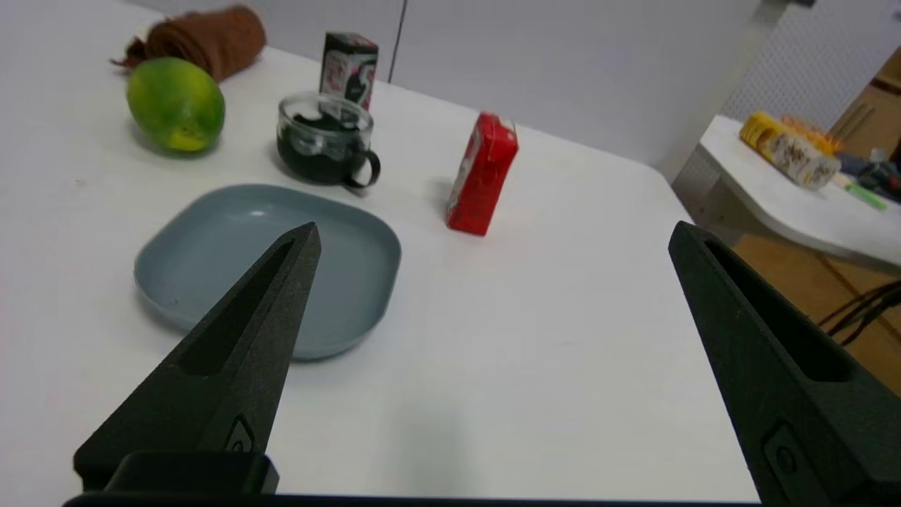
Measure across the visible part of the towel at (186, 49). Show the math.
Physical size ≈ 15.5 cm
Edge pixels: (114, 61), (266, 37)
Apparent size = √((266 - 114)² + (61 - 37)²) = 154 px
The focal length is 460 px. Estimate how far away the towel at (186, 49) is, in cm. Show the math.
Distance = focal length · physical size / apparent size = 460 · 15.5 / 154 = 46.3 cm
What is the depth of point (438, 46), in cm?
59.0
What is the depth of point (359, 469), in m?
0.210
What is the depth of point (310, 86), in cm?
53.9
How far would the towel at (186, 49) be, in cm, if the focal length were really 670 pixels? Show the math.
Distance = focal length · physical size / apparent size = 670 · 15.5 / 154 = 67.4 cm
